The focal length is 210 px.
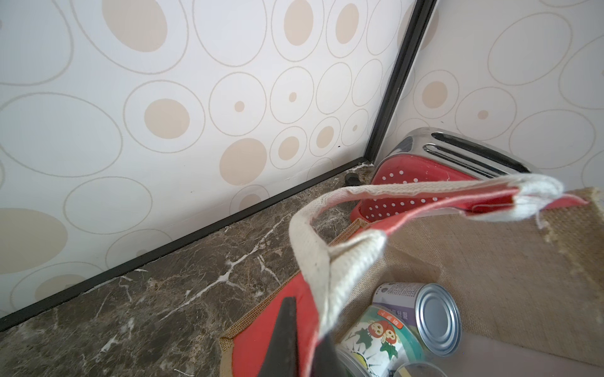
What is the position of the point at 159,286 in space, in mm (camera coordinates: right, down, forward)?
(-228, 150, 344)

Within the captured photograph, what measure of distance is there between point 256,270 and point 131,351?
7.46 inches

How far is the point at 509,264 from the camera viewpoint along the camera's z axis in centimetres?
19.8

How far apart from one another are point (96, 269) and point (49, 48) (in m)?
0.318

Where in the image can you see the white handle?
(310, 248)

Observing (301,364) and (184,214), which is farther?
(184,214)

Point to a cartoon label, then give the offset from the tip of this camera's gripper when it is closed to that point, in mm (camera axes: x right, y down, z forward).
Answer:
(378, 336), offset (93, 112, 151)

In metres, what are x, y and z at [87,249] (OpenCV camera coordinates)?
(-0.342, 0.092, 0.339)

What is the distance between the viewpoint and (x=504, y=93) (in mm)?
422

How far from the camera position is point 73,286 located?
34.9cm

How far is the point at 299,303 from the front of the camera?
84 mm

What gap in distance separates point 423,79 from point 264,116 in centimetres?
41.9

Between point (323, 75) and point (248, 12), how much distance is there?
0.602 ft

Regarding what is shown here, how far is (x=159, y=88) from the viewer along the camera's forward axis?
283mm

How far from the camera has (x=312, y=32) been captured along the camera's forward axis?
1.202 feet

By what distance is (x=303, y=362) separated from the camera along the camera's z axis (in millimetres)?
62

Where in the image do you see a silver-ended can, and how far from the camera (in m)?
(434, 318), 0.249 m

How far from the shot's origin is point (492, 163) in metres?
0.337

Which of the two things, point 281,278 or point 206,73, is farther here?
point 281,278

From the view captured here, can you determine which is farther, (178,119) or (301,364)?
(178,119)
